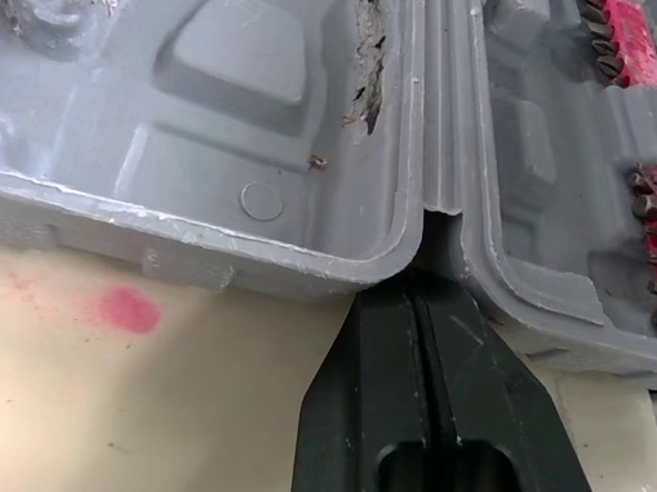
lens-to-pixel (389, 346) distance = 2.6 inches
pixel (253, 177) z-depth = 3.9 inches
more remote of pixel (149, 225) and pixel (453, 118) = Pixel (453, 118)
pixel (4, 271) distance to camera = 3.3 inches
sensor-to-pixel (136, 85) distance = 3.9 inches
distance between pixel (149, 225) and pixel (253, 177) = 1.3 inches
direct distance pixel (4, 271)–pixel (389, 346) = 2.5 inches
pixel (338, 134) camera depth = 4.1 inches
